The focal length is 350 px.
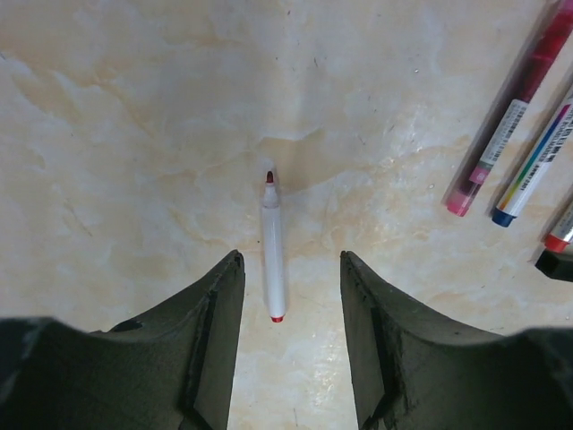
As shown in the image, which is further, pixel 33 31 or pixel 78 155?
pixel 78 155

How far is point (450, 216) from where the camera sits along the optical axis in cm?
18.7

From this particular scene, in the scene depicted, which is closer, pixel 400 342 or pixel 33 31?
pixel 400 342

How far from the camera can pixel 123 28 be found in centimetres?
14.1

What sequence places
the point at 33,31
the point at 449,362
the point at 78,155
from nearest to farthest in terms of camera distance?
the point at 449,362 → the point at 33,31 → the point at 78,155

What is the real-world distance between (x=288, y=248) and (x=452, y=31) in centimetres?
12.6

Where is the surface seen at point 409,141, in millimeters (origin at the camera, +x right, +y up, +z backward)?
(57, 36, -168)

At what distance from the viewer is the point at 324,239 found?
0.19 m

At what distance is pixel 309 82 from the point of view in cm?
15.4

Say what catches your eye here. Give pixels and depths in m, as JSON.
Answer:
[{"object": "uncapped red pen", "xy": [272, 242], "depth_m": 0.186}, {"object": "table", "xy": [133, 134], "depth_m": 0.159}]

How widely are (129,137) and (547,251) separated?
23.1 centimetres

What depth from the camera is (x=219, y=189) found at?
0.565ft

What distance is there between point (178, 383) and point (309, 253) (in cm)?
13.0

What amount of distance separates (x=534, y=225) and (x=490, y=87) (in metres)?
0.08

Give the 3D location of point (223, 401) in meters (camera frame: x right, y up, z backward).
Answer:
(-0.021, -0.056, -0.105)

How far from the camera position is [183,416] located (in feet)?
0.24

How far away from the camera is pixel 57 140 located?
158mm

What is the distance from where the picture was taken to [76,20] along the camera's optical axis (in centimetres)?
13.9
